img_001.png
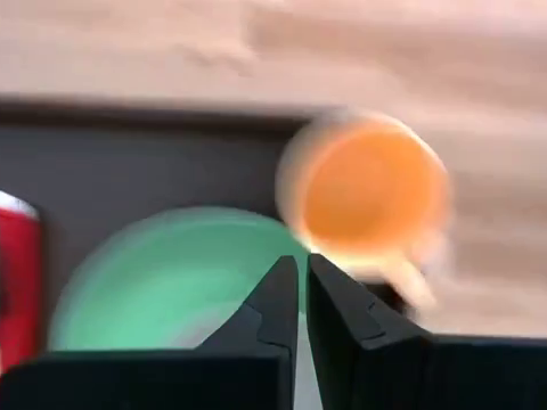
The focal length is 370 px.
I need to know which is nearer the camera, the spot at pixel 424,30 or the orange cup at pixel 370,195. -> The orange cup at pixel 370,195
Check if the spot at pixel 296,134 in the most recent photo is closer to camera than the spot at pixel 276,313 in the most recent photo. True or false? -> False
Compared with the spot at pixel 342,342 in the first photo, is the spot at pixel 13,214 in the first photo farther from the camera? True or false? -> True
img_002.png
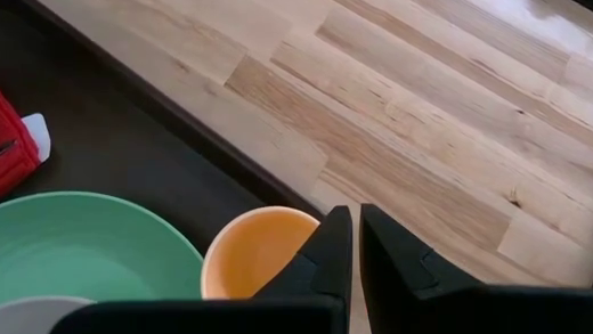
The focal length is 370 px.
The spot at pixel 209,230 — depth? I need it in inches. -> 12.4 in
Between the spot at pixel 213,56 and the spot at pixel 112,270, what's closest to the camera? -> The spot at pixel 112,270
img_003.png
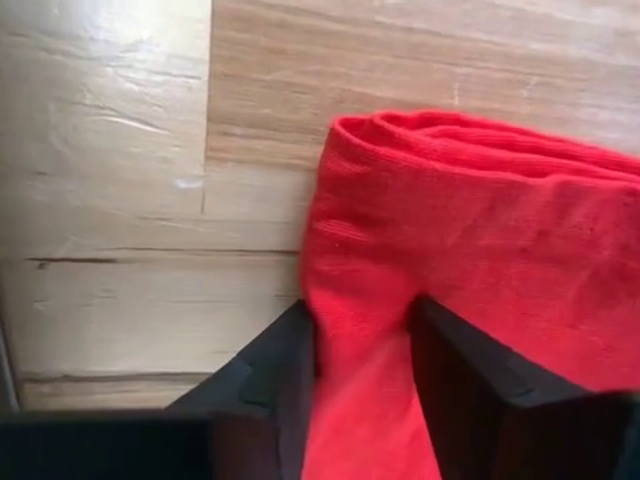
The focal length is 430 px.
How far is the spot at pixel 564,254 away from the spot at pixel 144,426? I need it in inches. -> 3.9 in
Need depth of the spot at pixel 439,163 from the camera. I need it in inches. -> 3.5 in
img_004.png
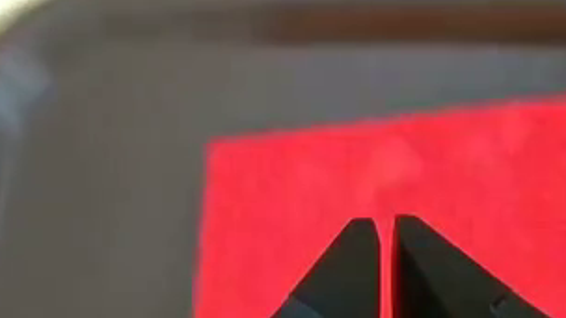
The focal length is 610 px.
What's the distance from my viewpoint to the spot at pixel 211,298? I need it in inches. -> 8.4 in
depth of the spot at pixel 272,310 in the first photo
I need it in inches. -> 2.7 in
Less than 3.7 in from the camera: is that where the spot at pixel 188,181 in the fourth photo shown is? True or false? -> False
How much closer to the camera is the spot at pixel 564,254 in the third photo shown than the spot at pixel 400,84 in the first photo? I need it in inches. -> 7.5 in
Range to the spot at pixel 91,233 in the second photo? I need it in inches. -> 11.8 in
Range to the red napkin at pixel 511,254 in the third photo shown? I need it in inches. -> 3.9 in
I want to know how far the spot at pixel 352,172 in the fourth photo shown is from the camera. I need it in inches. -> 8.3 in
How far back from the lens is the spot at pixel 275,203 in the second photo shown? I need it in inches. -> 12.6 in
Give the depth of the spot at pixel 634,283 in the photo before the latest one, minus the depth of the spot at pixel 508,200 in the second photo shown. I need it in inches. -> -8.6 in
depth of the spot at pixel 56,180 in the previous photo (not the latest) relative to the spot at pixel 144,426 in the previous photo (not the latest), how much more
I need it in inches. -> 2.1 in
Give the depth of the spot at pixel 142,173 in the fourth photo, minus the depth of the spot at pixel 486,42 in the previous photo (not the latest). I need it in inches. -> 6.0 in
